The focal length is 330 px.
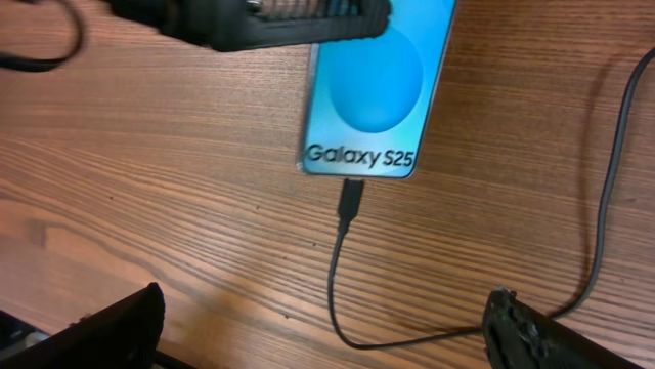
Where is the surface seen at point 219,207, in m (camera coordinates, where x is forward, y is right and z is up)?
(0.330, -0.104, -0.024)

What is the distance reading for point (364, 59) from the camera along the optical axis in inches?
6.14

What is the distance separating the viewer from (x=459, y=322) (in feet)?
0.860

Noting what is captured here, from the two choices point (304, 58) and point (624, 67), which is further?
point (304, 58)

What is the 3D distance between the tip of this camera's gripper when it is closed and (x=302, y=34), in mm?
102

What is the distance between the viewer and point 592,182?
214 millimetres

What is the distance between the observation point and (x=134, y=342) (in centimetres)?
8.1

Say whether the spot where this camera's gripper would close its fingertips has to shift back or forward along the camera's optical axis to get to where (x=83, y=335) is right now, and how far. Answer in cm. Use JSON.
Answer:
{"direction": "back", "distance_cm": 3.0}

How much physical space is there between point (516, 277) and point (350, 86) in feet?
0.625

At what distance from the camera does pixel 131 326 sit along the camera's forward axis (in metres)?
0.079

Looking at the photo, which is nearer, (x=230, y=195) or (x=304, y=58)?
(x=304, y=58)

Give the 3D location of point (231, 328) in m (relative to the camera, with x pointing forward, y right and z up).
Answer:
(0.353, -0.099, -0.155)

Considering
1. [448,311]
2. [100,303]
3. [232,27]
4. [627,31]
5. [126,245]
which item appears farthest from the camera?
[100,303]

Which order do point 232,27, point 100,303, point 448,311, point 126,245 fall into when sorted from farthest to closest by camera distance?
point 100,303
point 126,245
point 448,311
point 232,27

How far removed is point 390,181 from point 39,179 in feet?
1.497

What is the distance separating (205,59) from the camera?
306mm

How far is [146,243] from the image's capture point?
14.84 inches

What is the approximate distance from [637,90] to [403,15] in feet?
0.525

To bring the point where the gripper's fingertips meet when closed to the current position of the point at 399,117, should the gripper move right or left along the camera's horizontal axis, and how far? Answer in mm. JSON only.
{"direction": "right", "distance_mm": 38}

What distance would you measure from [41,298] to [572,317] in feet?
2.105

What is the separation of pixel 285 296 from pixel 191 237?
4.66 inches

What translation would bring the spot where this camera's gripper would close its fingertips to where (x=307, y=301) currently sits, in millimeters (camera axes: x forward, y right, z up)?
(216, -15, -76)

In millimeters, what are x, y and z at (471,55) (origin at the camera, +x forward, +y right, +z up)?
(226, 101, 87)

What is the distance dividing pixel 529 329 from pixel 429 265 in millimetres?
195

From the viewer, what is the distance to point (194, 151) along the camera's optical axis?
329 mm

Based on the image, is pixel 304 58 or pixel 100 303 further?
pixel 100 303

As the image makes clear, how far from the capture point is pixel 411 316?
276mm
